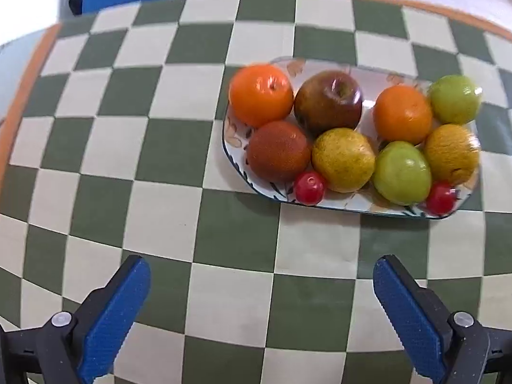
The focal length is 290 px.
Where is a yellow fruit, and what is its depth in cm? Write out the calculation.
Position in the image: (343, 160)
Edge pixels: (325, 132), (363, 186)
Size in pixels = √((363 − 325)² + (186 − 132)²) = 66 px
Real size ≈ 5.6 cm
Depth = focal length × real size / size in pixels = 290 × 5.6 / 66 = 24.6 cm
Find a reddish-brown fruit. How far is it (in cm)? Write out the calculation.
Position in the image: (278, 151)
Edge pixels: (254, 173), (301, 130)
Size in pixels = √((301 − 254)² + (173 − 130)²) = 64 px
Real size ≈ 5.4 cm
Depth = focal length × real size / size in pixels = 290 × 5.4 / 64 = 24.5 cm
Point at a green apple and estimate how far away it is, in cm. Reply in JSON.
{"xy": [402, 172], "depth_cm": 23.2}
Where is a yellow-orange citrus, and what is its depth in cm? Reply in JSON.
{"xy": [451, 153], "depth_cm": 22.4}
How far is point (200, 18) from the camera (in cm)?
35.9
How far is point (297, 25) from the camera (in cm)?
34.6
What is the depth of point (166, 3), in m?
0.375
